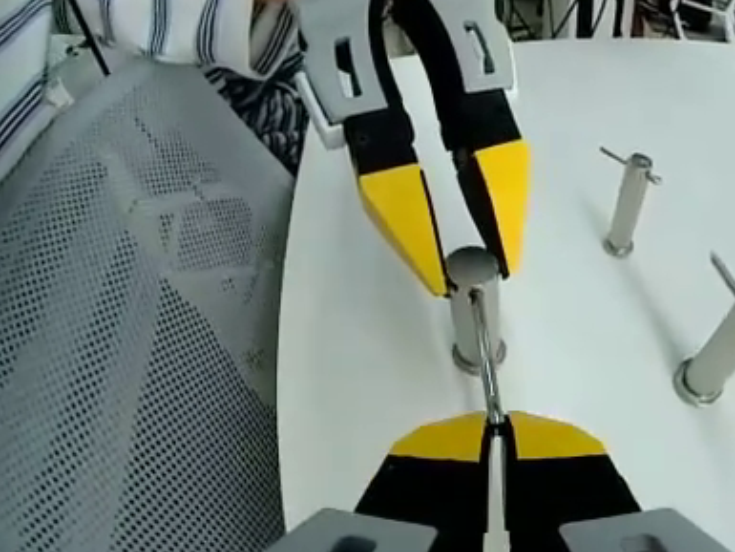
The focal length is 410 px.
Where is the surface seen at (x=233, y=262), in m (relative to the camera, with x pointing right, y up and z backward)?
(-0.091, 0.007, -0.263)

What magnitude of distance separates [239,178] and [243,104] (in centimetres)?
50.0

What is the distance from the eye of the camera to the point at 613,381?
156mm

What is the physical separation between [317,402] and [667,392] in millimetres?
165

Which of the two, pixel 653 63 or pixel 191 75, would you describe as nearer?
pixel 191 75

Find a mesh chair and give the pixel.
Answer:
(86, 342)

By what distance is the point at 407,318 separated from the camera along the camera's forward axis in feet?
0.691

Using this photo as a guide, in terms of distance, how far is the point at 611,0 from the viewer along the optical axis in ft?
4.513

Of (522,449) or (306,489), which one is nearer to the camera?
(522,449)

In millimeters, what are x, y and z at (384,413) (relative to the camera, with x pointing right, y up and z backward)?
(5, -63, -179)

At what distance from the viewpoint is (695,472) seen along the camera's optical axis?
11.5 cm

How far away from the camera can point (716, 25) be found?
1.083 metres

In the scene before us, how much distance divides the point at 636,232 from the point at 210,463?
28.4cm

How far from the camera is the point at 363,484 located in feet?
0.523

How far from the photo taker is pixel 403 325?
208 mm

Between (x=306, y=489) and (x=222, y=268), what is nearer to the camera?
(x=306, y=489)

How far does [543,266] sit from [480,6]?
0.141m

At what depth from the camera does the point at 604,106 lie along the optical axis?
308mm
